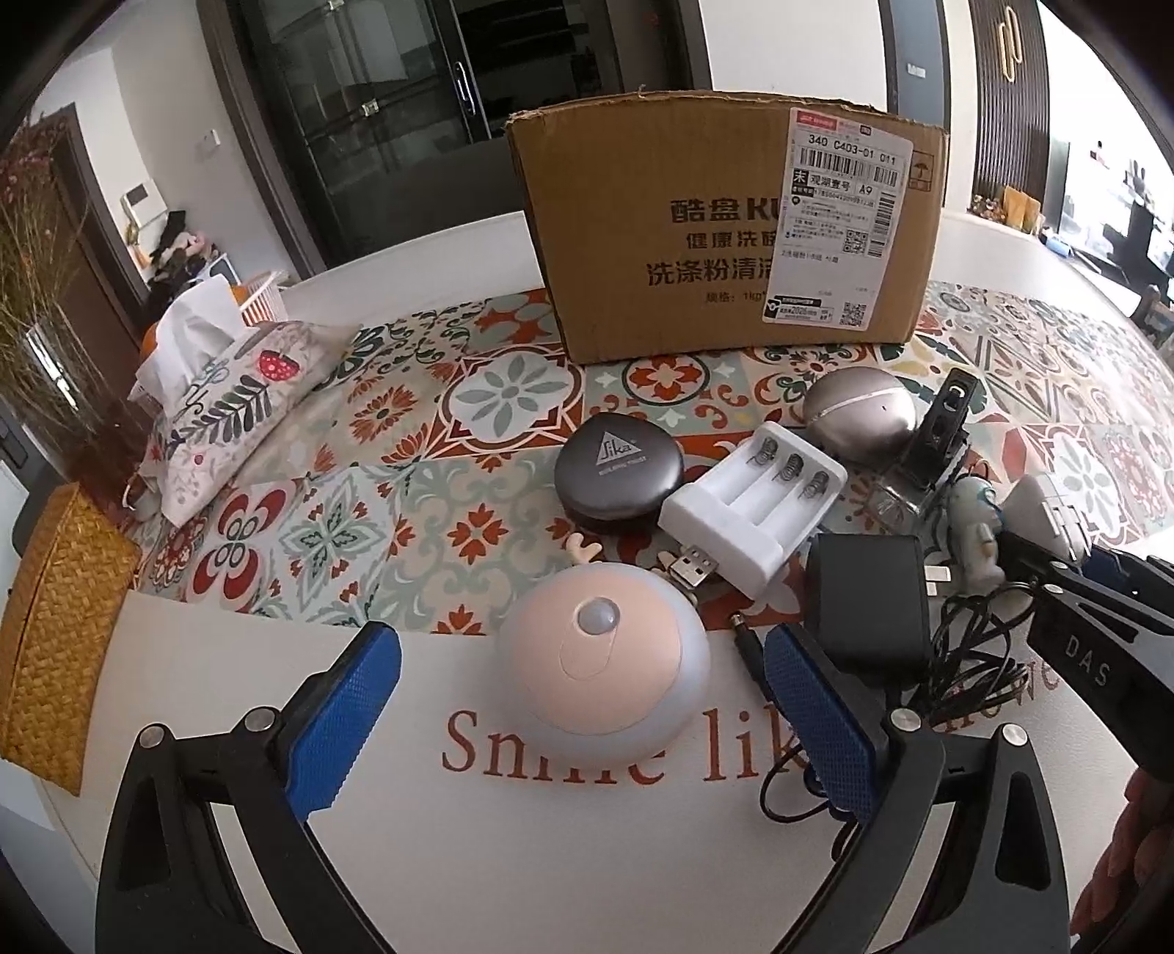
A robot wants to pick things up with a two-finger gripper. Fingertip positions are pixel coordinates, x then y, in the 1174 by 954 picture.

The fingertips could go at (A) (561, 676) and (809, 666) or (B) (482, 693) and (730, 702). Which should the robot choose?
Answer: B

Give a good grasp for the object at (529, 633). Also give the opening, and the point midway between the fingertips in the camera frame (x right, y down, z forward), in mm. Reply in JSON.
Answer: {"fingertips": [[492, 726], [719, 613]], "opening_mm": 90, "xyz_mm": [9, 60, 147]}

